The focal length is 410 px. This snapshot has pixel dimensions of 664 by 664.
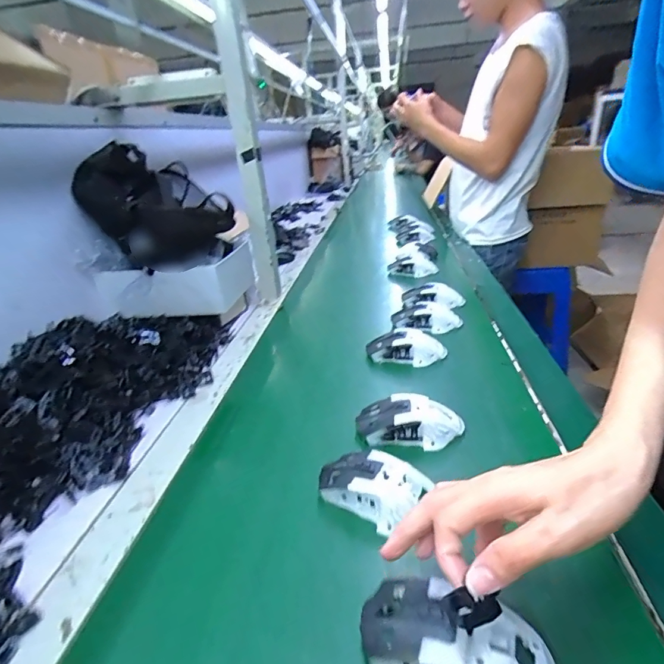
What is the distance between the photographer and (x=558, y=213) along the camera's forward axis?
4.625 feet

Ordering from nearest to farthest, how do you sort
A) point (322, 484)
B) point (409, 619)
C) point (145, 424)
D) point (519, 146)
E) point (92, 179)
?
point (409, 619)
point (322, 484)
point (145, 424)
point (92, 179)
point (519, 146)

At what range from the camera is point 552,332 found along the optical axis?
172.2 cm

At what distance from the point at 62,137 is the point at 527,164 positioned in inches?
40.95

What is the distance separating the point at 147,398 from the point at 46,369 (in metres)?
0.124

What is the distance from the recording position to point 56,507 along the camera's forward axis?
409mm

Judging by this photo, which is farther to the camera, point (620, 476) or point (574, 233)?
point (574, 233)

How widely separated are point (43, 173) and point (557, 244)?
1505 mm

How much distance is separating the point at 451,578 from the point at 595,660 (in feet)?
0.527

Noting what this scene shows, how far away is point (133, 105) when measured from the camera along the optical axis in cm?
80.1

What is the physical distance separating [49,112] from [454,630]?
841mm

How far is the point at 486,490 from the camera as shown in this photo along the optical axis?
9.79 inches

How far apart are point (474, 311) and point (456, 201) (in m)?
0.592

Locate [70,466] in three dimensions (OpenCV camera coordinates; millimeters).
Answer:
(-272, 140, 430)

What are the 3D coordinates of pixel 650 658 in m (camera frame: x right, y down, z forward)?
(0.211, 0.217, 0.275)

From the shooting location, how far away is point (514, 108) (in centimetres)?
98.9

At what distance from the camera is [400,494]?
1.141ft

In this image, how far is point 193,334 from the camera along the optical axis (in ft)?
2.284

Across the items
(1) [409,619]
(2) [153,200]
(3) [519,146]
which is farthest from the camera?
(3) [519,146]

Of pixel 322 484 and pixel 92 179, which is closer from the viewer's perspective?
pixel 322 484

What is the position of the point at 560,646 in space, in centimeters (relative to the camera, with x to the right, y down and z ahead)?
(17.1, 23.5, 30.8)

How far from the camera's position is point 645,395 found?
25.2 cm

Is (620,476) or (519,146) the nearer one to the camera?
(620,476)
